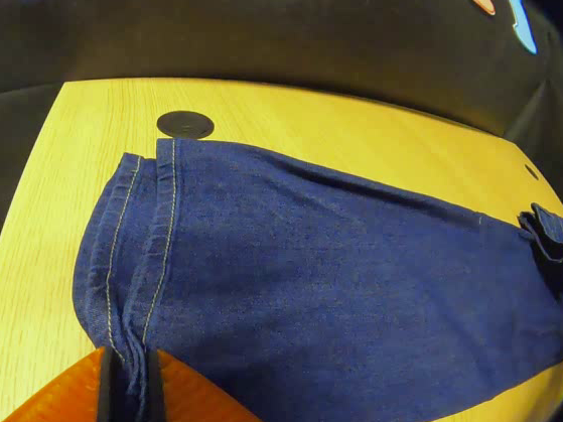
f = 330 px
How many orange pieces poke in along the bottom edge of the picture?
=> Two
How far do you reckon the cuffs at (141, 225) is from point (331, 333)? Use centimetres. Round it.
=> 11
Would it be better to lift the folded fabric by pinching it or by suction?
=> Pinching
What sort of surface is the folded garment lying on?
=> A light wooden tabletop
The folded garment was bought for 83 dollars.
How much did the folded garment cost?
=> The folded garment cost 83 dollars.
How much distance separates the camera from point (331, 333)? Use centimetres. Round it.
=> 15
